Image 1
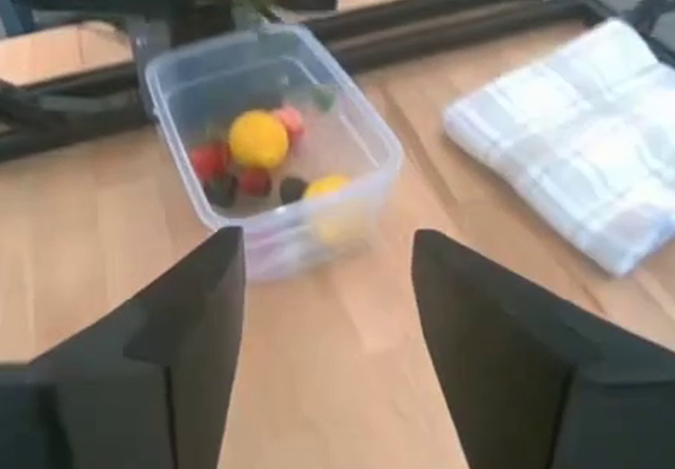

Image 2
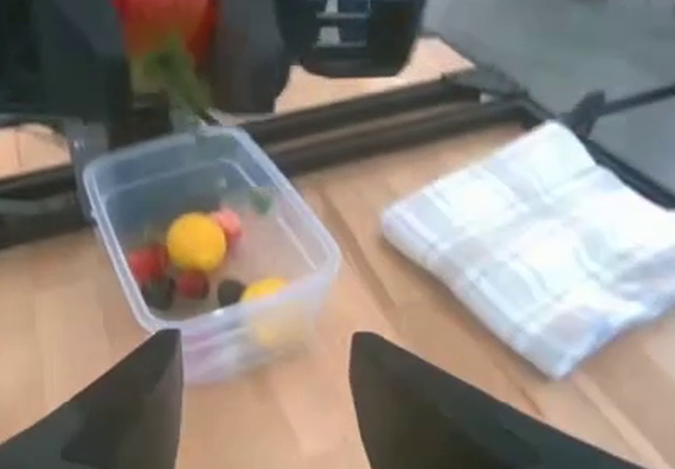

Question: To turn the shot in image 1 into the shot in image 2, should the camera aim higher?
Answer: Yes

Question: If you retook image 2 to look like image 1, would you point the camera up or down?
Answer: Down

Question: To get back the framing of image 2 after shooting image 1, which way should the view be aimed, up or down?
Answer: Up

